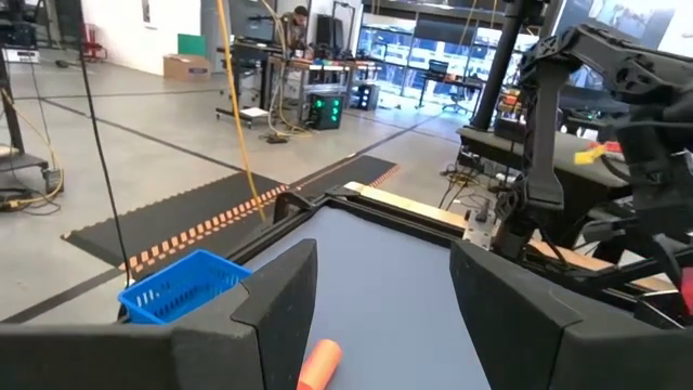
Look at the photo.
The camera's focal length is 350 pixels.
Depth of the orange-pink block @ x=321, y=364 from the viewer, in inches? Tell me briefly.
The camera is separated from the orange-pink block @ x=321, y=364 by 13.7 inches.
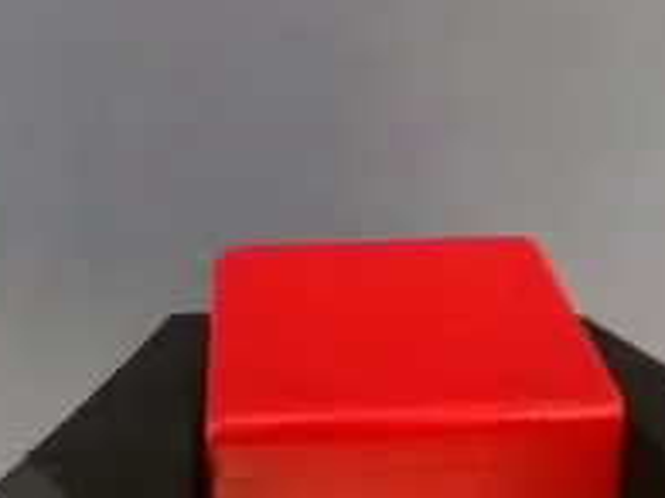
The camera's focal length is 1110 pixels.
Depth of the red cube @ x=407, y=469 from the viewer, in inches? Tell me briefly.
The camera is separated from the red cube @ x=407, y=469 by 3.0 inches.
